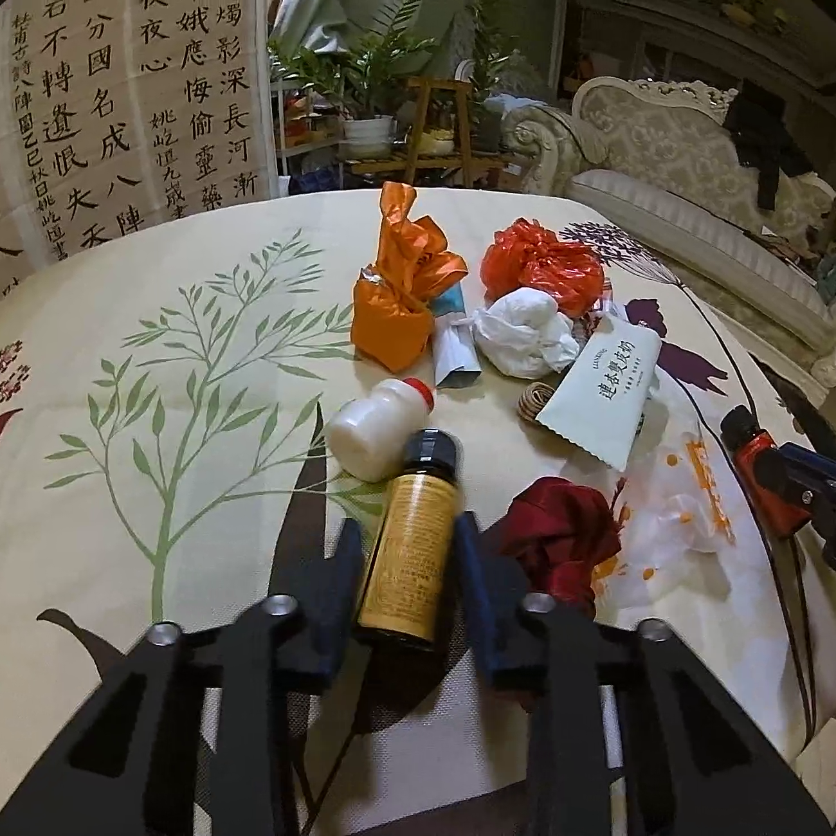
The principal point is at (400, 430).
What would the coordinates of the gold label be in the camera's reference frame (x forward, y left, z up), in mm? 107, -1, -32
